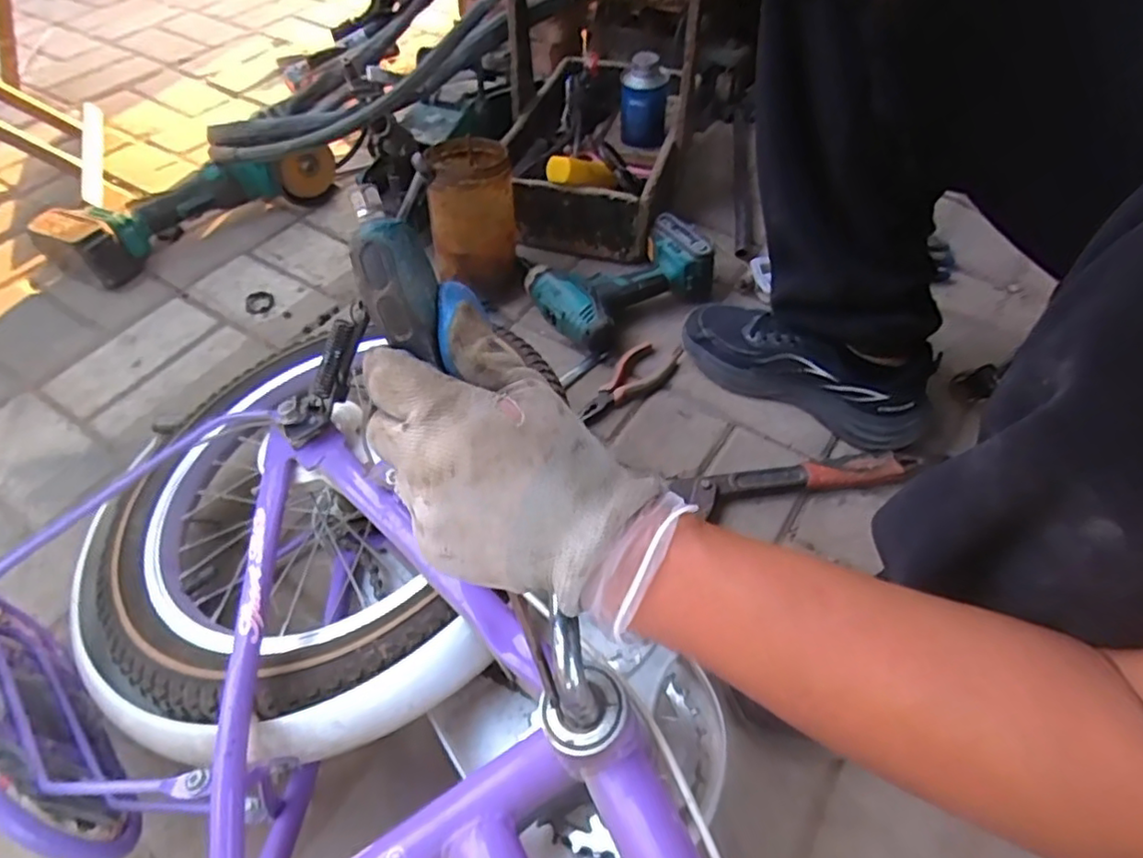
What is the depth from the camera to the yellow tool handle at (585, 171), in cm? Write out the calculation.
Opposite edges: (545, 169), (616, 178)
Actual size across the view ≈ 9.0 cm
Size in pixels = √((616 - 545)² + (178 - 169)²) = 72 px
Focal length ≈ 630 px
Depth = focal length · actual size / size in pixels = 630 · 9.0 / 72 = 78.8 cm
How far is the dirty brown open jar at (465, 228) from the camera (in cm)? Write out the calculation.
Opposite edges: (464, 137), (482, 298)
Actual size across the view ≈ 19.9 cm
Size in pixels = √((482 - 464)² + (298 - 137)²) = 162 px
Depth = focal length · actual size / size in pixels = 630 · 19.9 / 162 = 77.4 cm
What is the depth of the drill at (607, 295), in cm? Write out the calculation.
Opposite edges: (543, 317), (713, 247)
Actual size across the view ≈ 22.9 cm
Size in pixels = √((713 - 543)² + (317 - 247)²) = 184 px
Depth = focal length · actual size / size in pixels = 630 · 22.9 / 184 = 78.4 cm
